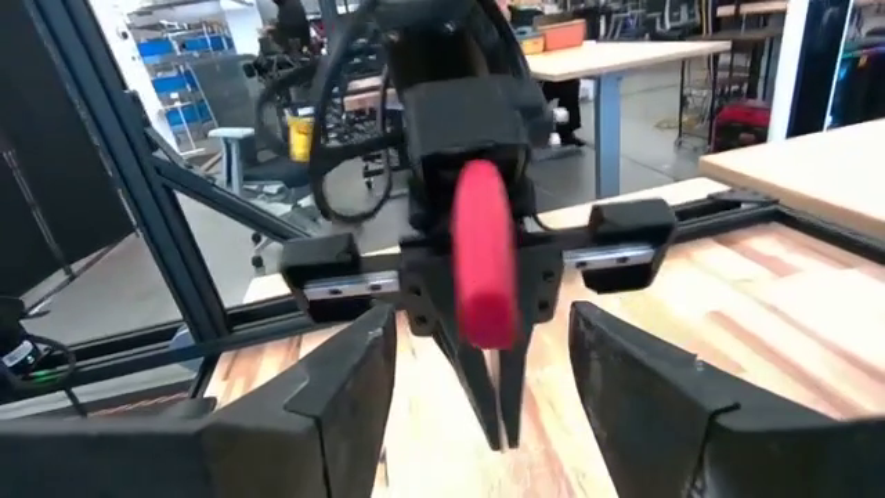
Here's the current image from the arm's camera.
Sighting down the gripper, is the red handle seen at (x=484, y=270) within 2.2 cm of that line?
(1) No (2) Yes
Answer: 2
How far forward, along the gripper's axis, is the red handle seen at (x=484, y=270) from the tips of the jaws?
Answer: 5 mm
